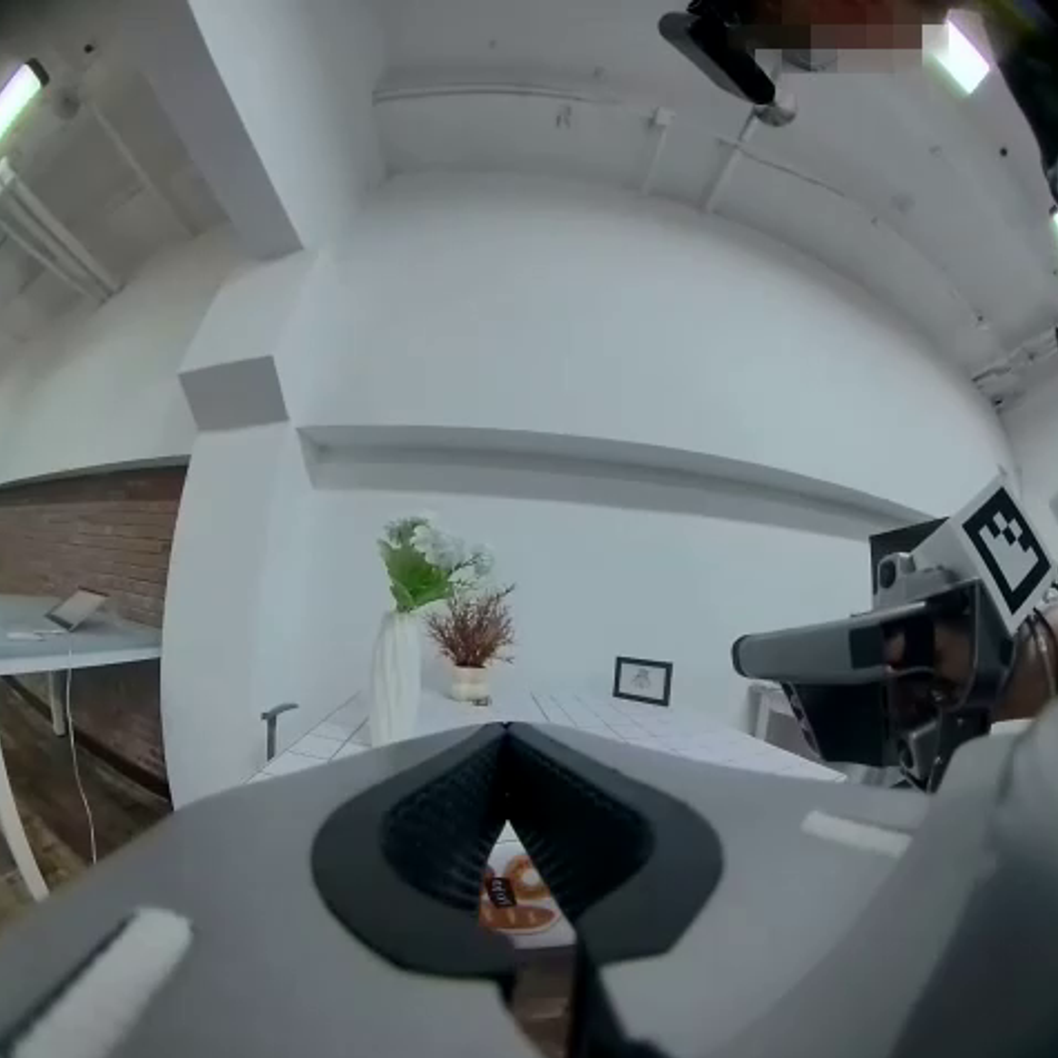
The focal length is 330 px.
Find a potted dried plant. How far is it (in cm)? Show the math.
Location: (473, 631)
Endpoints: (437, 645), (511, 645)
Span in pixels = 511 - 437 = 74 px
Real span ~ 17.8 cm
Depth = focal length * real span / span in pixels = 330 * 17.8 / 74 = 79.4 cm
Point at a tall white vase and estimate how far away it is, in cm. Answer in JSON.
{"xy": [397, 640], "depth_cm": 45.3}
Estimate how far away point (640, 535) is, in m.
1.06
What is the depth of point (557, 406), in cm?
93.1
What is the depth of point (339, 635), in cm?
98.7
